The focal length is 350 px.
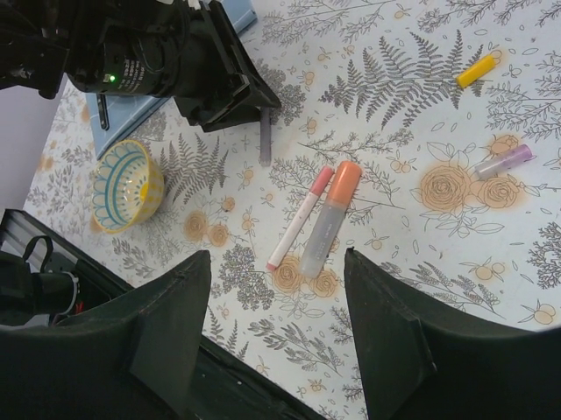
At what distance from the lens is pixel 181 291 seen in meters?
0.104

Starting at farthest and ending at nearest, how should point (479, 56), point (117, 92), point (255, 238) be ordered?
point (255, 238) > point (479, 56) > point (117, 92)

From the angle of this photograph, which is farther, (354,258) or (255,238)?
(255,238)

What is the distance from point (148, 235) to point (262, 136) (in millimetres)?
217

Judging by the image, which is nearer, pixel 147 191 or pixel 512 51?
pixel 512 51

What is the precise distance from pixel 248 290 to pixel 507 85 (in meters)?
0.314

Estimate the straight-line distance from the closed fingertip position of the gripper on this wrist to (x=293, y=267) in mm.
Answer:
214

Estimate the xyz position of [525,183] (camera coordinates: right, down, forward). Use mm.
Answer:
(194, -24, 270)

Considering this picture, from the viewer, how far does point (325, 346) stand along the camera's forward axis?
32.8 centimetres

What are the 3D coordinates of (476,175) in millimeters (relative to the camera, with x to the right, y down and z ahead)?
(165, -32, 289)

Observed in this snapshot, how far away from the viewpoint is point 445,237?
292 mm

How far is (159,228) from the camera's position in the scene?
18.56 inches

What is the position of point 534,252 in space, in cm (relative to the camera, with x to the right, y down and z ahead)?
(19.3, 2.9, 25.9)

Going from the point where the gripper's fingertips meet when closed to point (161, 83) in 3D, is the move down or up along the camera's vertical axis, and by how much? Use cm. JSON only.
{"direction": "up", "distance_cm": 12.5}

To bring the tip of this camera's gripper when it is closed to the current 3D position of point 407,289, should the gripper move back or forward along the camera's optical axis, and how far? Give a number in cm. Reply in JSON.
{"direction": "back", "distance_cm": 5.0}

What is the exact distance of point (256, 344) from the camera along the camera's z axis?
1.202 feet

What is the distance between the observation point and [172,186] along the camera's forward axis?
1.553ft

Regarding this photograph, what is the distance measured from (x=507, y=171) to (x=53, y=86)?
34.2 centimetres

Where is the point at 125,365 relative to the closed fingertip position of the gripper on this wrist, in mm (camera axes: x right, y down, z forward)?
(-30, 11, -81)

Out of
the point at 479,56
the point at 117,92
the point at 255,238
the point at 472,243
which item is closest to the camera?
the point at 117,92

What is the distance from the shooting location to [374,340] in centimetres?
10.1

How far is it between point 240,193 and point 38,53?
0.239 metres

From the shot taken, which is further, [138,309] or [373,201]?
[373,201]

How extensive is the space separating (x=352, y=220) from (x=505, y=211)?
0.416 ft

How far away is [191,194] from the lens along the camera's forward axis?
1.484 ft

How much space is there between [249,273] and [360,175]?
0.530 ft

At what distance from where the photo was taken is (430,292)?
29.1cm
